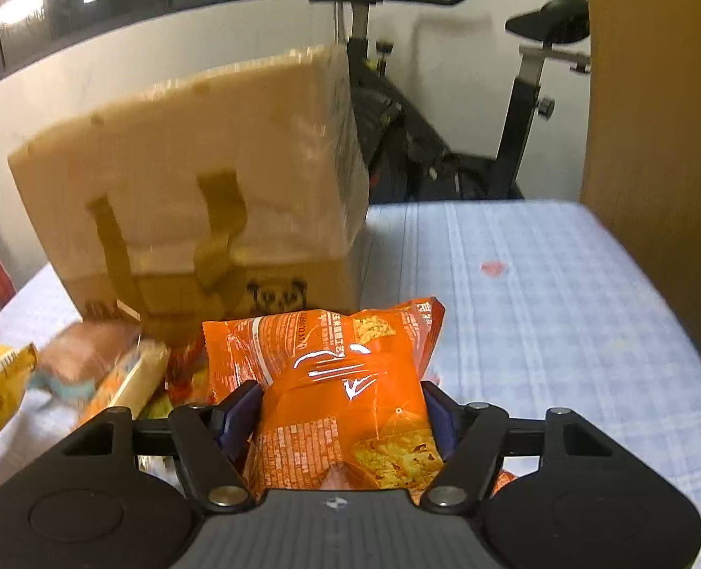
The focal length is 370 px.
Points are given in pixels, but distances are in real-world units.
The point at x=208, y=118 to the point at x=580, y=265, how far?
approx. 14.3 inches
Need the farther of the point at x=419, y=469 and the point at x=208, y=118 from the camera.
the point at x=208, y=118
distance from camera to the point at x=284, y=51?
approx. 48.1 inches
